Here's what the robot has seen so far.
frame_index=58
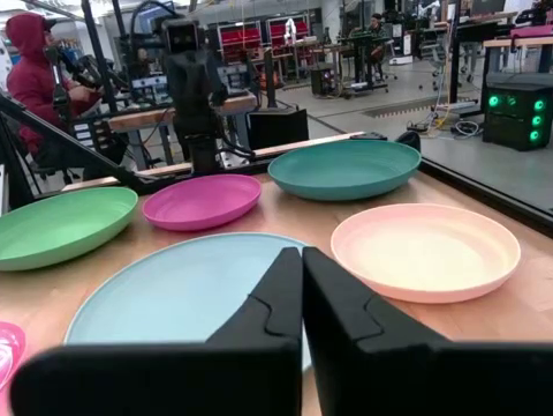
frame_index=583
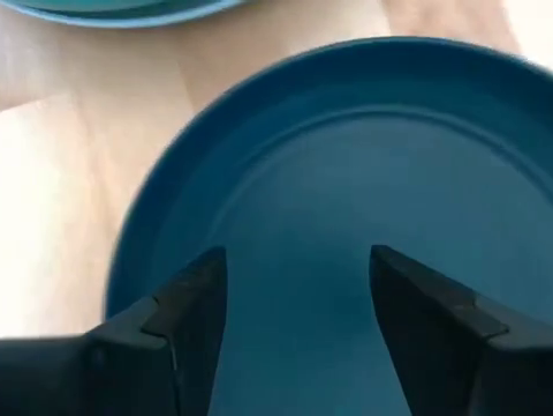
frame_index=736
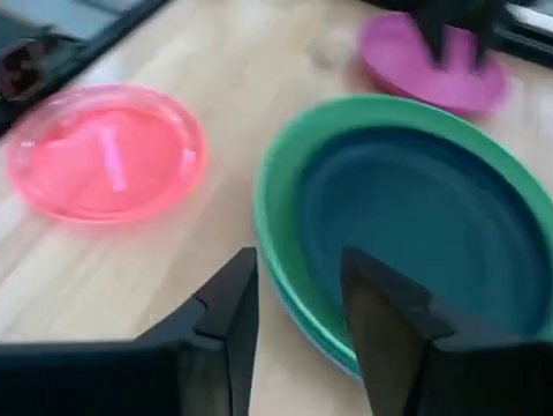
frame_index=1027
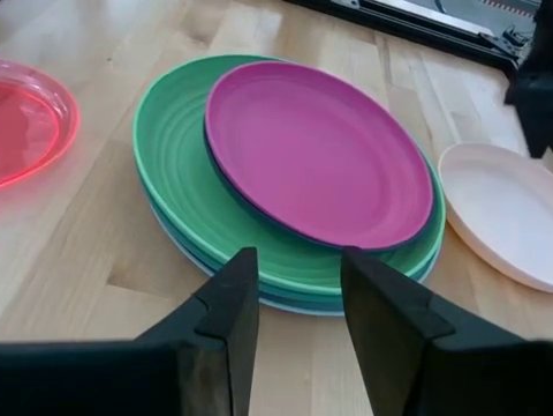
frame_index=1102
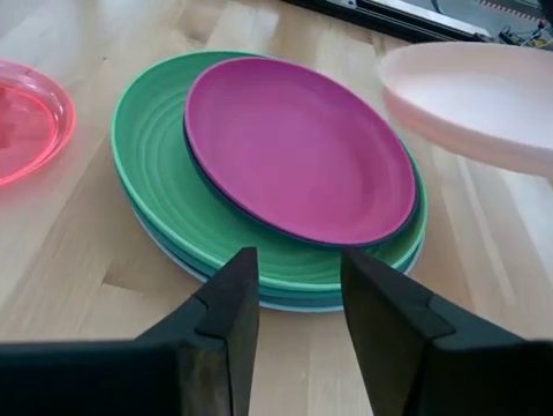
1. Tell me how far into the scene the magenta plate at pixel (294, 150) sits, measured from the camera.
About 306 millimetres
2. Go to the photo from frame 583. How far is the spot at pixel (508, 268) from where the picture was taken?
About 142 millimetres
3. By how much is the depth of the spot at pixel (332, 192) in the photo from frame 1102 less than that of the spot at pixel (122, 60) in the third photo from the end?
101 millimetres
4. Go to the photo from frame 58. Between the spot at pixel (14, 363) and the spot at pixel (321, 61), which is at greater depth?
The spot at pixel (321, 61)
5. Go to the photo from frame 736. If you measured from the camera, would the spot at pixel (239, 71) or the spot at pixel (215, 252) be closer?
The spot at pixel (215, 252)
